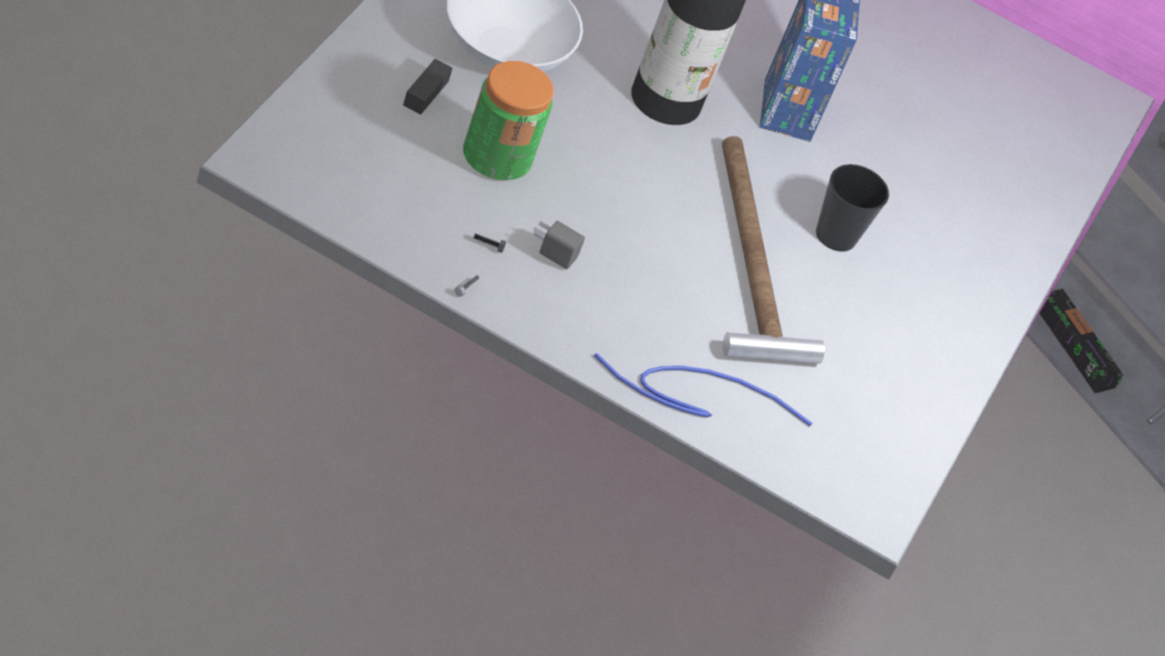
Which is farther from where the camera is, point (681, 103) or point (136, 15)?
point (136, 15)

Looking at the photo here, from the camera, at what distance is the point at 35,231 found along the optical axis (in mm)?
3927

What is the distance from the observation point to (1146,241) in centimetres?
422.3

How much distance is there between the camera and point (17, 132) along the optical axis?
4046mm

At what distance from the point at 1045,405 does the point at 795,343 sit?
1.44m

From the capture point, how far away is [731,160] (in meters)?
3.06

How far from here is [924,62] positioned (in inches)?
130.08

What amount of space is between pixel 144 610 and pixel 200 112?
960 millimetres

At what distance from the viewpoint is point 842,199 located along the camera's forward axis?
9.762ft

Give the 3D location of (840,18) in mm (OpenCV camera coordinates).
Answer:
(299, -359, 3042)

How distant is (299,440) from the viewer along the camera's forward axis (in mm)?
3797

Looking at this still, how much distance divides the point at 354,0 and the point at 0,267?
875 mm

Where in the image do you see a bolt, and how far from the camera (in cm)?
[491, 242], 289.8 cm

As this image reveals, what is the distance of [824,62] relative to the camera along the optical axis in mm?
3056

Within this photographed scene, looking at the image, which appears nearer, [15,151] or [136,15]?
[15,151]

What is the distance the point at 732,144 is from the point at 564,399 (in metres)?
0.98

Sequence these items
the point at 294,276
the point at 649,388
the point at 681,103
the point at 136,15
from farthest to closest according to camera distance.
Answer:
the point at 136,15, the point at 294,276, the point at 681,103, the point at 649,388

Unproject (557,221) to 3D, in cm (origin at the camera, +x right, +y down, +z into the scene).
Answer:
(-2.8, -11.7, 290.1)
